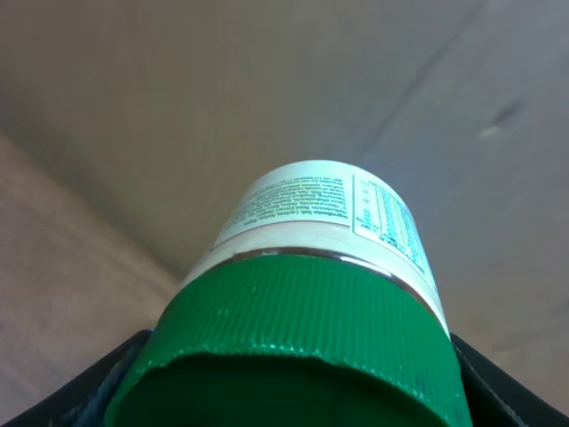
[INFO] the spot at pixel <414, 113> observed depth: 20.1 cm
[INFO] relative depth the spot at pixel <36, 176> wrt the spot at pixel <460, 301>: 8.7 cm
[INFO] the spot at pixel <78, 192> depth from viewpoint: 31.8 cm
[INFO] farther object (the spot at pixel <466, 282> | the spot at pixel <97, 178>): the spot at pixel <97, 178>
